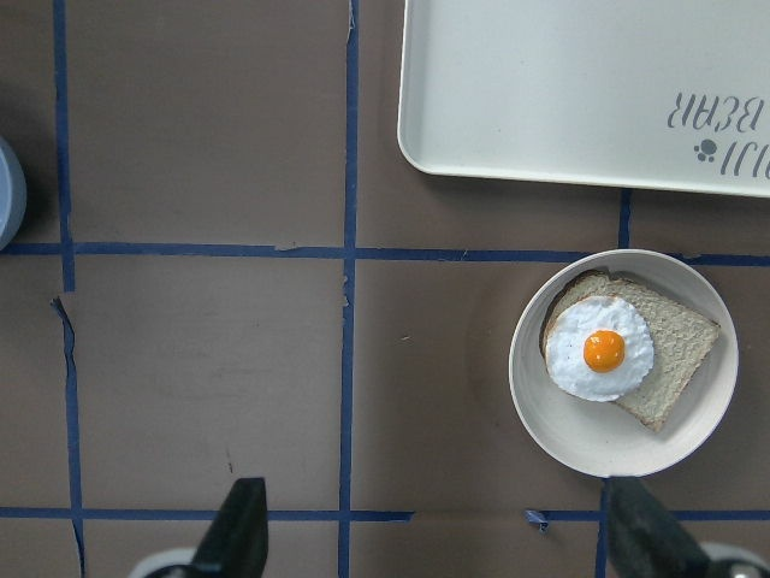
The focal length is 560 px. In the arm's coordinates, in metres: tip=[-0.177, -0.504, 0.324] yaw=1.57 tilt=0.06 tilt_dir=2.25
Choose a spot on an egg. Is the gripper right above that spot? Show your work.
Egg: pixel (599, 352)
Where the gripper would land: (387, 328)
Gap right in the picture ≈ 0.176 m
Gap up in the picture ≈ -0.020 m
Picture right, in the arm's axes = (cos(yaw), sin(yaw)) = (cos(1.57), sin(1.57)) = (0.001, 1.000)
Picture up, in the arm's axes = (-sin(yaw), cos(yaw)) = (-1.000, 0.001)
Move = gap right · picture right + gap up · picture up = 0.176 · (0.001, 1.000) + (-0.020) · (-1.000, 0.001) = (0.020, 0.176) m
Goal = tip + move = (-0.177, -0.504) + (0.020, 0.176) = (-0.157, -0.328) m
Distance to move = √(0.020² + 0.176²) = 0.177 m
Lined up (within 0.02 m)? 0.177 ≥ 0.02, so no
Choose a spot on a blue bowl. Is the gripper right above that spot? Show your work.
Blue bowl: pixel (12, 177)
Where the gripper would land: (387, 328)
Gap right in the picture ≈ -0.286 m
Gap up in the picture ≈ 0.132 m
Picture right, in the arm's axes = (cos(yaw), sin(yaw)) = (cos(1.57), sin(1.57)) = (0.001, 1.000)
Picture up, in the arm's axes = (-sin(yaw), cos(yaw)) = (-1.000, 0.001)
Move = gap right · picture right + gap up · picture up = -0.286 · (0.001, 1.000) + 0.132 · (-1.000, 0.001) = (-0.132, -0.286) m
Goal = tip + move = (-0.177, -0.504) + (-0.132, -0.286) = (-0.309, -0.790) m
Distance to move = √((-0.132)² + (-0.286)²) = 0.315 m
Lined up (within 0.02 m)? 0.315 ≥ 0.02, so no
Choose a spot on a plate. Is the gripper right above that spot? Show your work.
Plate: pixel (594, 438)
Where the gripper would land: (387, 328)
Gap right in the picture ≈ 0.185 m
Gap up in the picture ≈ -0.106 m
Picture right, in the arm's axes = (cos(yaw), sin(yaw)) = (cos(1.57), sin(1.57)) = (0.001, 1.000)
Picture up, in the arm's axes = (-sin(yaw), cos(yaw)) = (-1.000, 0.001)
Move = gap right · picture right + gap up · picture up = 0.185 · (0.001, 1.000) + (-0.106) · (-1.000, 0.001) = (0.106, 0.185) m
Goal = tip + move = (-0.177, -0.504) + (0.106, 0.185) = (-0.071, -0.319) m
Distance to move = √(0.106² + 0.185²) = 0.213 m
Lined up (within 0.02 m)? 0.213 ≥ 0.02, so no
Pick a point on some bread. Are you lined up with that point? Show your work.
Bread: pixel (682, 334)
Where the gripper would land: (387, 328)
Gap right in the picture ≈ 0.254 m
Gap up in the picture ≈ -0.009 m
Picture right, in the arm's axes = (cos(yaw), sin(yaw)) = (cos(1.57), sin(1.57)) = (0.001, 1.000)
Picture up, in the arm's axes = (-sin(yaw), cos(yaw)) = (-1.000, 0.001)
Move = gap right · picture right + gap up · picture up = 0.254 · (0.001, 1.000) + (-0.009) · (-1.000, 0.001) = (0.009, 0.254) m
Goal = tip + move = (-0.177, -0.504) + (0.009, 0.254) = (-0.168, -0.250) m
Distance to move = √(0.009² + 0.254²) = 0.254 m
Lined up (within 0.02 m)? 0.254 ≥ 0.02, so no
